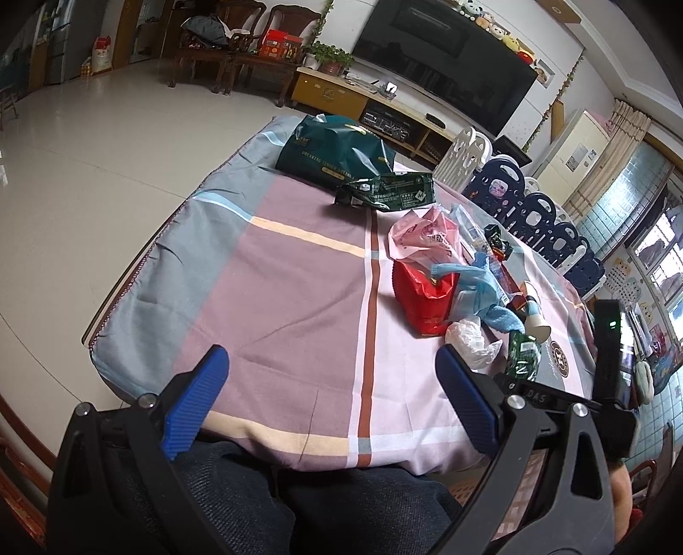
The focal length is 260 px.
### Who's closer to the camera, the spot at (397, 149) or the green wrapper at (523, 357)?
Closer: the green wrapper at (523, 357)

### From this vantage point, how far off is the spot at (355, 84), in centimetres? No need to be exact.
Somewhere near 178 centimetres.

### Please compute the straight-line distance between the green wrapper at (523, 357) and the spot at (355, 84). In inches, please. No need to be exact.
Around 90 inches.

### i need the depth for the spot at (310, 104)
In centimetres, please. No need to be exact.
Maybe 187 centimetres.

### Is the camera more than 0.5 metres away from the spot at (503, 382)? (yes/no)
No

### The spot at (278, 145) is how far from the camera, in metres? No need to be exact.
Close to 0.37 metres.

